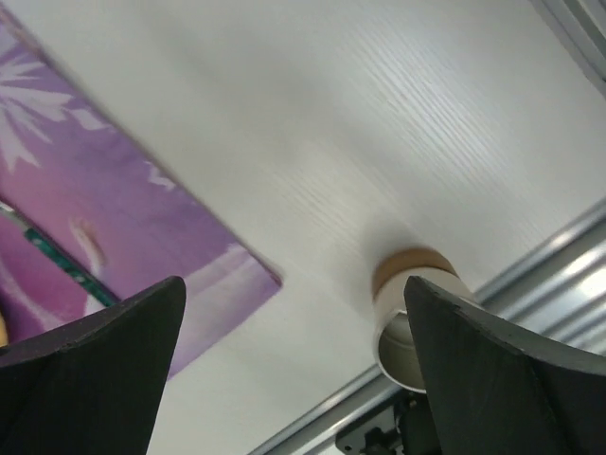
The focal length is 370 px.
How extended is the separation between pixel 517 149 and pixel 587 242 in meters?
0.101

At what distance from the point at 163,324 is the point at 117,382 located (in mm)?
31

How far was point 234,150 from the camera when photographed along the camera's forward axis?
279 millimetres

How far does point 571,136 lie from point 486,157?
0.195 feet

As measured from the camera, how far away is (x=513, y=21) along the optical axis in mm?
238

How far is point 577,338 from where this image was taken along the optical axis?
318mm

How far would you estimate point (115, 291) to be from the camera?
1.089 feet

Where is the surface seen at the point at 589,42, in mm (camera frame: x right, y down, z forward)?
(189, -124, 242)

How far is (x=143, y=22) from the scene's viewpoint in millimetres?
251

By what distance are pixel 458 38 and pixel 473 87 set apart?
0.111 feet

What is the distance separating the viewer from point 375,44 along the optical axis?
248 mm

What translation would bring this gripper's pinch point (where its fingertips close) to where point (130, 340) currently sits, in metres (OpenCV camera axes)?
(-0.043, 0.010, -0.049)

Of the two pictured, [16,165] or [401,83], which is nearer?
[401,83]

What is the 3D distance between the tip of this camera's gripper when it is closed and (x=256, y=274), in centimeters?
17.1

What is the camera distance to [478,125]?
0.262m

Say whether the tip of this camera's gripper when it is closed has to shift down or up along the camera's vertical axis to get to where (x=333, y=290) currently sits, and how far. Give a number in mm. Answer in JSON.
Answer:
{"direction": "down", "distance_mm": 31}

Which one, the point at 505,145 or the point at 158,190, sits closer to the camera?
the point at 505,145

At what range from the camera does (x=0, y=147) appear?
29.0 centimetres

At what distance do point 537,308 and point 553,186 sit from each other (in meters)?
0.106

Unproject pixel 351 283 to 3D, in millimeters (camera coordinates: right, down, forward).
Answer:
(41, 45, 315)

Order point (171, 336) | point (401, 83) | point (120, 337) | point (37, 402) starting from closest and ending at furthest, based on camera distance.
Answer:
1. point (37, 402)
2. point (120, 337)
3. point (171, 336)
4. point (401, 83)

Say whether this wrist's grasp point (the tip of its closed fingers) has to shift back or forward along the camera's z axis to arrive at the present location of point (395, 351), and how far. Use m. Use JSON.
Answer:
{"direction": "forward", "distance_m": 0.114}

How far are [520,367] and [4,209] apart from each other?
37.9 cm

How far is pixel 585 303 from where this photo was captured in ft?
1.005

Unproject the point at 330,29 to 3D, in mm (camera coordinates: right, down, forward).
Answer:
(19, -134, 247)

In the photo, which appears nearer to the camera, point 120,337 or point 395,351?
point 120,337

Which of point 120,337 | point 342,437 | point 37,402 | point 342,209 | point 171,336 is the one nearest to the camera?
point 37,402
